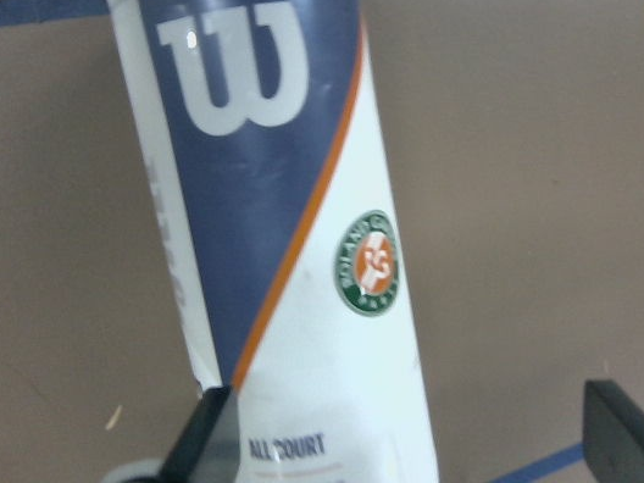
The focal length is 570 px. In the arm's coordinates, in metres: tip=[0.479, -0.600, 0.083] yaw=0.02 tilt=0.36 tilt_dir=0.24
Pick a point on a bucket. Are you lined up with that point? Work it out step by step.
Bucket: pixel (278, 240)
Spot straight below the gripper: (388, 378)
Error right in the picture: about -0.033 m
Error up in the picture: about 0.045 m
Picture right, in the arm's axes = (cos(yaw), sin(yaw)) = (cos(0.02), sin(0.02)) = (1.000, 0.020)
Picture up, in the arm's axes = (-sin(yaw), cos(yaw)) = (-0.020, 1.000)
Move = error right * picture right + error up * picture up = -0.033 * (1.000, 0.020) + 0.045 * (-0.020, 1.000) = (-0.034, 0.044) m
New position = tip + move = (0.479, -0.600) + (-0.034, 0.044) = (0.445, -0.556) m
Distance to move = sqrt((-0.034)^2 + 0.044^2) = 0.056 m
Lined up (within 0.02 m)? 0.056 >= 0.02, so no
